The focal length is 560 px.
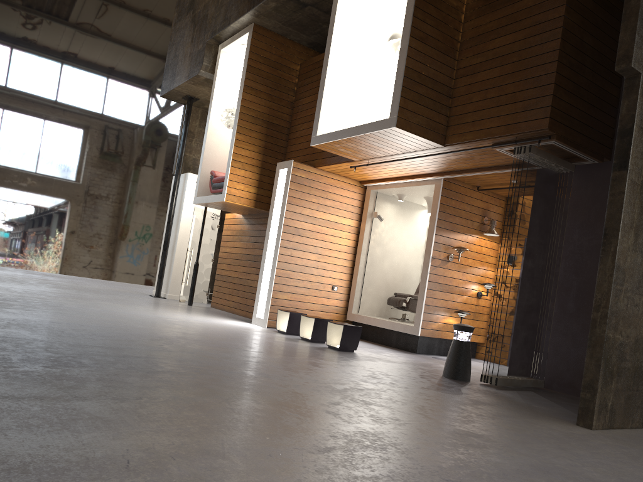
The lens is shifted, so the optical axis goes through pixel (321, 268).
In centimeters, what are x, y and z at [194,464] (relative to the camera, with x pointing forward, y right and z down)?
(248, -56, 87)

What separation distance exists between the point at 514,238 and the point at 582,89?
77.3 inches

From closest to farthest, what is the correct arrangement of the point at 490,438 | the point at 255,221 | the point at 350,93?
1. the point at 490,438
2. the point at 350,93
3. the point at 255,221

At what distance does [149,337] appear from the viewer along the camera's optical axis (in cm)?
634

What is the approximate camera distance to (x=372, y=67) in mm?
9244

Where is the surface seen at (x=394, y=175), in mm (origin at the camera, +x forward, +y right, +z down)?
(9988, 1302, -1678)

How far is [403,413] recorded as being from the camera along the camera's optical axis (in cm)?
433

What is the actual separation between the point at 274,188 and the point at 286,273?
1.66m

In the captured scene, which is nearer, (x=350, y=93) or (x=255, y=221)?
(x=350, y=93)

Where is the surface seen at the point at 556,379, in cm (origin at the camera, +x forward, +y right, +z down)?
(735, 311, 146)

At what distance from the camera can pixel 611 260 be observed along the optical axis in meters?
4.96

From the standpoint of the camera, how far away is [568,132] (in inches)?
261

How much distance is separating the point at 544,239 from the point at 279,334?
4.33m

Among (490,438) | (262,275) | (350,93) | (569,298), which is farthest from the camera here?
(262,275)

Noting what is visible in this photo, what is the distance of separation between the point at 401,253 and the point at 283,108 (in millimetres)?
3812

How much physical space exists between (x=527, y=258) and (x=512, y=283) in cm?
41

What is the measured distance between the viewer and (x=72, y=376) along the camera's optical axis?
383cm

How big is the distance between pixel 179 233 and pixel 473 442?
11.3m

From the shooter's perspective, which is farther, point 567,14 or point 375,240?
point 375,240

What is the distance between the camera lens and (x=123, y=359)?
4765 mm

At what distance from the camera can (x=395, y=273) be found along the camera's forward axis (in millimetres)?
11445

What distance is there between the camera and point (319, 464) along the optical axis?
2756 millimetres

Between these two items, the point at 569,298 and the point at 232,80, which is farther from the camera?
the point at 232,80
